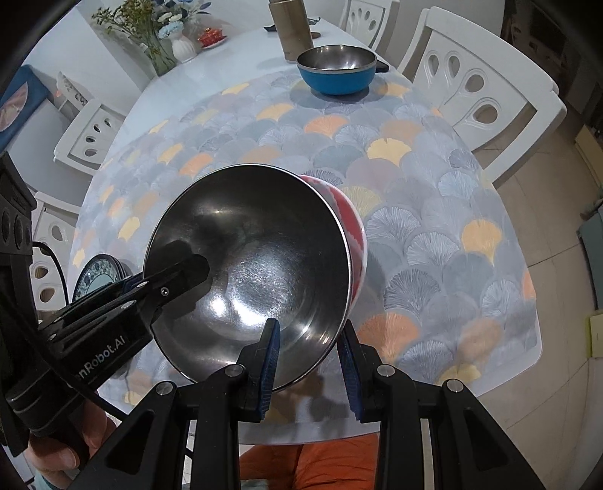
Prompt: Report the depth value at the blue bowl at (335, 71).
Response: Roughly 22.0 centimeters

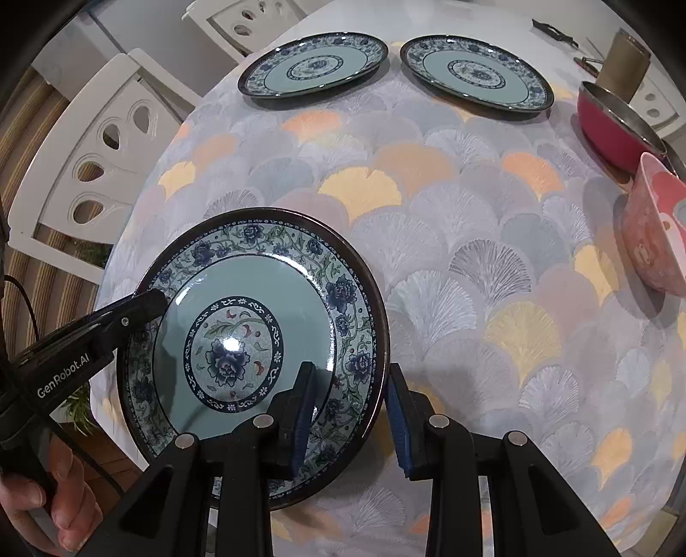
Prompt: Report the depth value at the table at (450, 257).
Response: Roughly 15.0 centimeters

